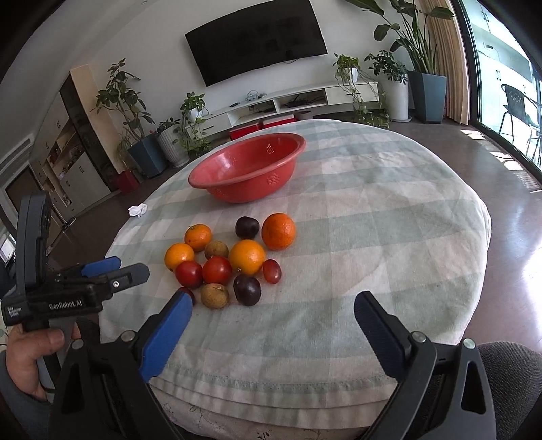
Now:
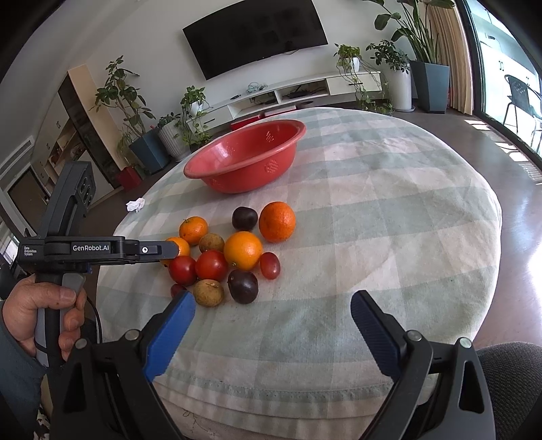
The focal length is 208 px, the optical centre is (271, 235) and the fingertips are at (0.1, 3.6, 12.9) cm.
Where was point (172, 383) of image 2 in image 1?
[179, 380]
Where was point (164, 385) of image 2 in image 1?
[171, 382]
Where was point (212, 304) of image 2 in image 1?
[218, 306]
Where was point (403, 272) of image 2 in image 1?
[393, 278]
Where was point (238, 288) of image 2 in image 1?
[243, 292]
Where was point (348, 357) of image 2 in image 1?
[343, 353]
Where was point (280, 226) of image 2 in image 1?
[281, 235]
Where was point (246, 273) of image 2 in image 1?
[250, 278]
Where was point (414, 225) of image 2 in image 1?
[404, 235]
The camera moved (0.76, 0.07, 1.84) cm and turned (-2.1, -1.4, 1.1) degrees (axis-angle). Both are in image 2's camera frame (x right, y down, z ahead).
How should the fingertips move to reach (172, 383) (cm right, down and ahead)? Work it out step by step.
Match in image 1: (179, 380)
Lens distortion: too large to triangulate
Depth ≈ 12.8 cm
Right of the camera ≈ -8.4 cm
Down from the camera ≈ 12.7 cm
Offset = (right, down, depth) - fingertips = (-8.4, 12.7, 12.8) - (0.1, 3.6, 12.9) = (-8.5, 9.1, -0.1) cm
Would closing now pinch that exact spot? no
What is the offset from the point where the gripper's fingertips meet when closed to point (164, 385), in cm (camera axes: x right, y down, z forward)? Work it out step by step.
Match in image 1: (171, 382)
Lens distortion: too large to triangulate
Depth ≈ 12.8 cm
Right of the camera ≈ -9.4 cm
Down from the camera ≈ 13.1 cm
Offset = (right, down, depth) - fingertips = (-9.4, 13.1, 12.8) - (0.1, 3.6, 12.9) = (-9.5, 9.5, -0.1) cm
Would closing now pinch that exact spot? no
